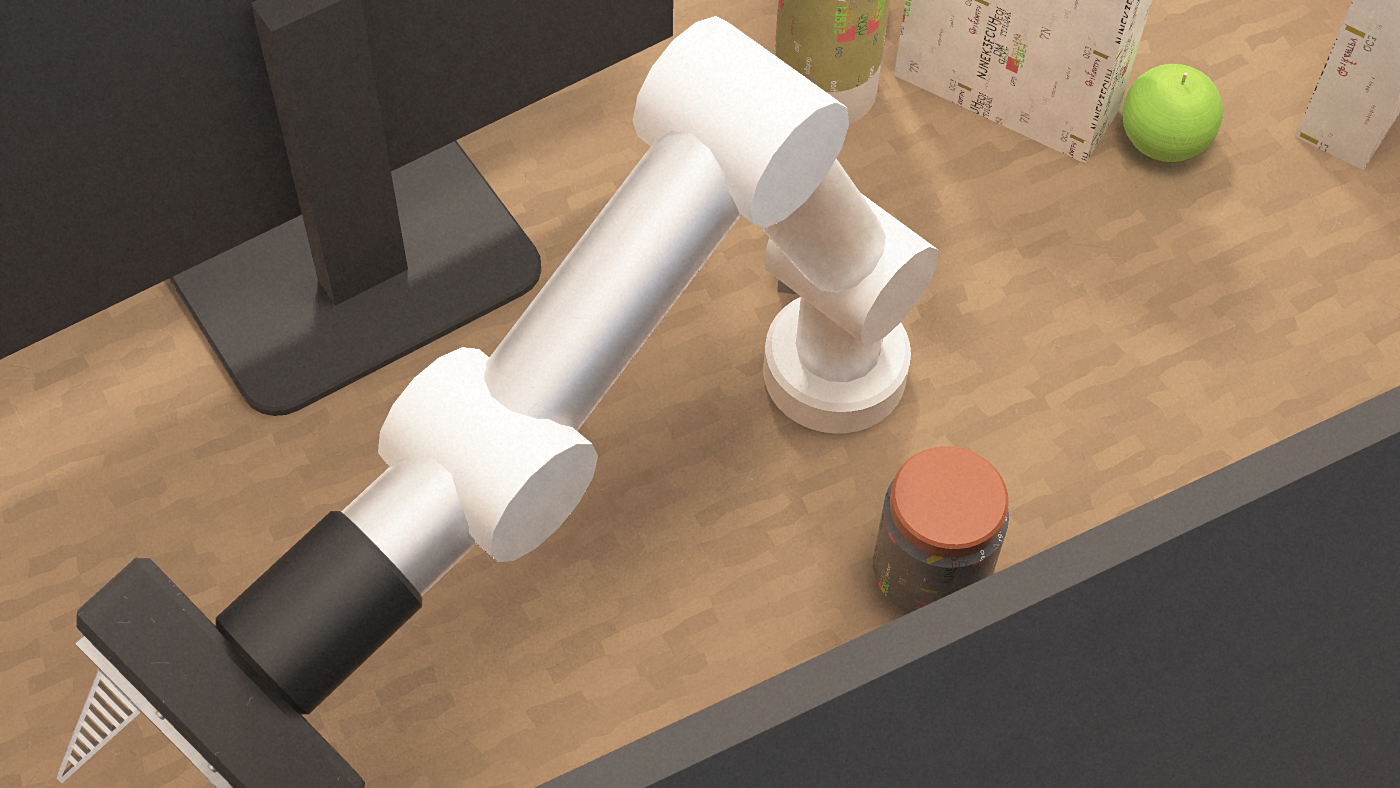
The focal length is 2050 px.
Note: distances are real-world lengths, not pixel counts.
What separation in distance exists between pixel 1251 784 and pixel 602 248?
2.285 feet

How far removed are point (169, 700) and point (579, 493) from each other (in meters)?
0.215

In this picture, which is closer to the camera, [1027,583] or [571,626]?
[1027,583]

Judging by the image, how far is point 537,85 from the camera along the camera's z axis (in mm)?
1354

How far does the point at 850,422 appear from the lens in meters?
1.316

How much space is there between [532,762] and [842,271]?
1.118ft

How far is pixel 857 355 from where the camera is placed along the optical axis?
4.221ft

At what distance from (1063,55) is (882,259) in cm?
27.1

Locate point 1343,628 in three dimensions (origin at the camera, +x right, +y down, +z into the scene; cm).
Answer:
(37.0, 13.5, 117.9)

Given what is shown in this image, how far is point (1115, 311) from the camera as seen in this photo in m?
1.386

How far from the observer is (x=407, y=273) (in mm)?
1378

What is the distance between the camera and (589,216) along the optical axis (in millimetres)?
1418

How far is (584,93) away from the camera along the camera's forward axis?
147.6cm

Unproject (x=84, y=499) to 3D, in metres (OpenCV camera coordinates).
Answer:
(-0.388, 0.067, 1.295)

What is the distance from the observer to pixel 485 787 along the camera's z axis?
1200 millimetres

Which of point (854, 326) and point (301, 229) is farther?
point (301, 229)

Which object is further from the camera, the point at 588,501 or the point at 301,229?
the point at 301,229
